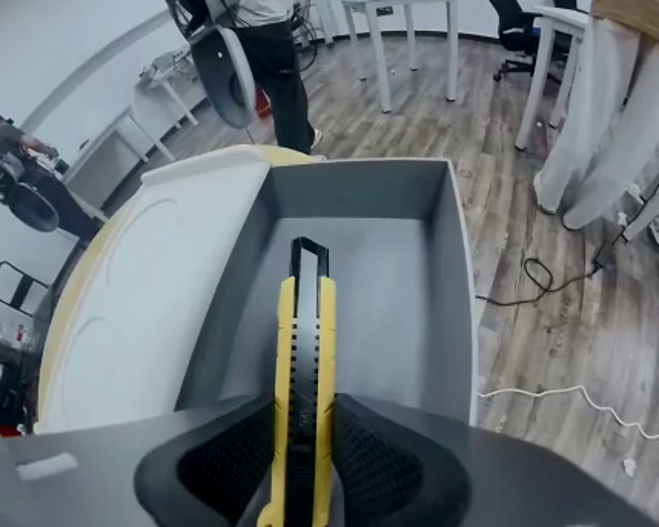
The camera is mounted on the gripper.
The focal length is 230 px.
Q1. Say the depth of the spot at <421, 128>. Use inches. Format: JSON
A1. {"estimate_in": 49}

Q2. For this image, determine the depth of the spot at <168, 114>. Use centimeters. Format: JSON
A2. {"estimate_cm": 222}

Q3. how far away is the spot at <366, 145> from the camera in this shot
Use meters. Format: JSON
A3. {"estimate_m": 1.27}

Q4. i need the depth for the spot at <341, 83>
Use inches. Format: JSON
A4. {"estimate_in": 70}

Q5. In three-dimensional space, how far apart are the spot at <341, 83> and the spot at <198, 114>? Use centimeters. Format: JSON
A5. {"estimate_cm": 185}

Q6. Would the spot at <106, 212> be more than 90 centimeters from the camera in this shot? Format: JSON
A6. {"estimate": true}

